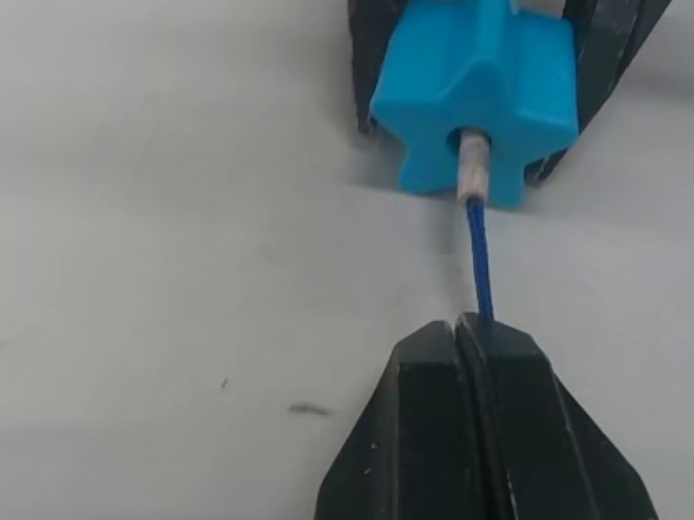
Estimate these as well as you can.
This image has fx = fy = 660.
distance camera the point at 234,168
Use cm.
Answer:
12.6 centimetres.
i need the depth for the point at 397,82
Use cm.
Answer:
10.6 centimetres.
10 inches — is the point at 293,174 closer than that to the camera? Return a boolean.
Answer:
True
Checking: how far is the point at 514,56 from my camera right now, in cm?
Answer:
10.5 centimetres.
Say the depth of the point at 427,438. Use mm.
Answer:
65 millimetres.
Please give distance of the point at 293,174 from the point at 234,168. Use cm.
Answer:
1.1 centimetres.
